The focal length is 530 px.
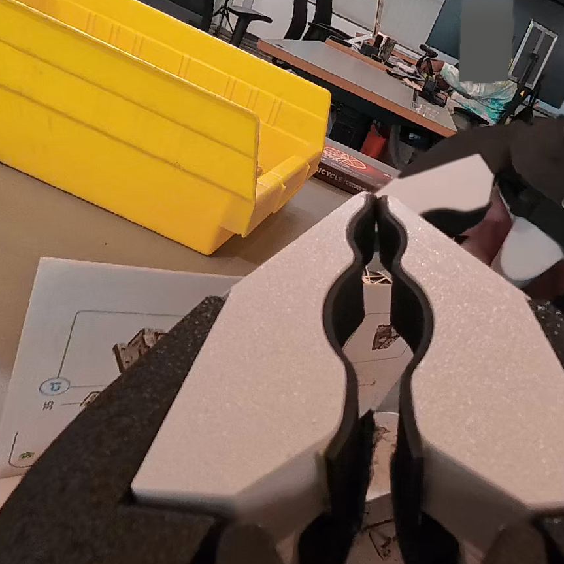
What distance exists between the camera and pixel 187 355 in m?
0.089

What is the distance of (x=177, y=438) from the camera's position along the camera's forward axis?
76mm

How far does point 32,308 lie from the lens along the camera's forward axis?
176 millimetres

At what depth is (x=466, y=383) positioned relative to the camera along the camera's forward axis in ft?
0.249

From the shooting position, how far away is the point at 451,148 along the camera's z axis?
0.728 feet

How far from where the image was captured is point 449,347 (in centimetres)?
8.3

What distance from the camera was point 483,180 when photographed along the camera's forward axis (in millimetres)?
215

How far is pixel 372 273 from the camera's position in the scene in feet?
0.717
